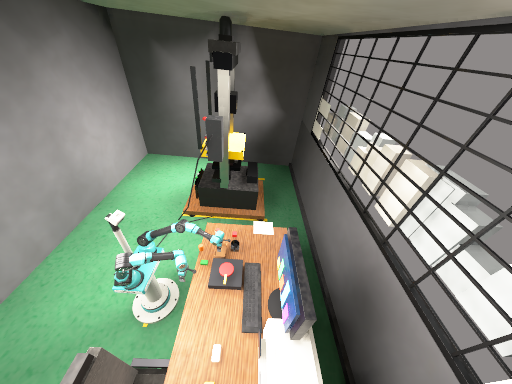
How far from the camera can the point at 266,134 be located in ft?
16.29

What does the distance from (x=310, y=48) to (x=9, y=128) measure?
4.85m

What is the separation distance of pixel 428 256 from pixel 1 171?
4471mm

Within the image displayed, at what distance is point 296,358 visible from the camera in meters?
1.27

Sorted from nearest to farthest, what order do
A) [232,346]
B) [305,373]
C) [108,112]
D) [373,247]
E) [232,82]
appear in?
[305,373] → [232,346] → [373,247] → [232,82] → [108,112]

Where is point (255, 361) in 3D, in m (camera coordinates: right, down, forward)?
(-0.004, 1.346, 1.491)

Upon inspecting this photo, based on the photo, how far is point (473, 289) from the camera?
1259 mm

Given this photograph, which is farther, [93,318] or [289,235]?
[93,318]

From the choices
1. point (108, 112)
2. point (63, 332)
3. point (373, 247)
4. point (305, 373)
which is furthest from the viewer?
point (108, 112)

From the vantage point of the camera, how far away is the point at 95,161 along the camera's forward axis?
3.50m

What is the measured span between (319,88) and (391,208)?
2827 millimetres

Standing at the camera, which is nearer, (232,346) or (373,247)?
(232,346)

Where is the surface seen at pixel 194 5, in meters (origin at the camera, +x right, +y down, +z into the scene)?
(-0.640, -1.940, 1.953)

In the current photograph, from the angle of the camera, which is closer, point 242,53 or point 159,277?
point 159,277

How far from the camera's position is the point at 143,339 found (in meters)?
2.12

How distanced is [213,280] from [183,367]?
65.1cm

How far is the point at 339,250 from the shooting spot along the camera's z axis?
245.8 centimetres

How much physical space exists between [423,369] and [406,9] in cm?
228.8

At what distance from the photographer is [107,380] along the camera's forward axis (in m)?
1.16

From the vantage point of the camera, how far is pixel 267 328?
1.45 m

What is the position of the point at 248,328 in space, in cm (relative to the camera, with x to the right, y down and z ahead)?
(-6.5, 119.2, 163.9)

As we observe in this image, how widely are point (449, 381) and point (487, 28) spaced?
2062 mm

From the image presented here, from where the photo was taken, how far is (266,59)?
395.4cm
